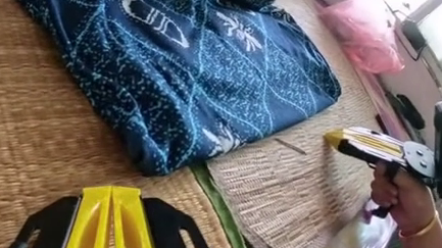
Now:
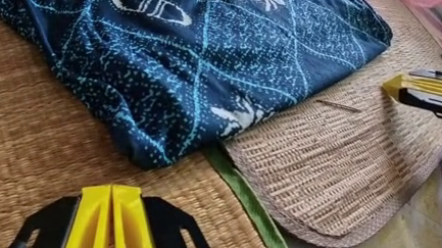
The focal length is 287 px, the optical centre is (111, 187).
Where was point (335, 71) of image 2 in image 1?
[292, 116]
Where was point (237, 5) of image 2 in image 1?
[225, 40]
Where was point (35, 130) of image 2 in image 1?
[39, 116]
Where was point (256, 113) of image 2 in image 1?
[235, 141]
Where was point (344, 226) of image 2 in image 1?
[291, 247]
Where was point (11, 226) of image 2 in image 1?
[13, 216]
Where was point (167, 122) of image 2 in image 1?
[170, 135]
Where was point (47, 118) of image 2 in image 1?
[51, 106]
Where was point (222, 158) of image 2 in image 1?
[205, 175]
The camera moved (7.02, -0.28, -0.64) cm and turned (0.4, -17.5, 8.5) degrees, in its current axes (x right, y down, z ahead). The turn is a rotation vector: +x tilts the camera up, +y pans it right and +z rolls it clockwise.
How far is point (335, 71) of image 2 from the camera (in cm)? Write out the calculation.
In image 1: (292, 116)
Lens distortion: too large to triangulate
Depth by eye: about 30.2 cm
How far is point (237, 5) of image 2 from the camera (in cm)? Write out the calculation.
In image 1: (225, 40)
Lens distortion: too large to triangulate
Depth by eye: about 31.6 cm
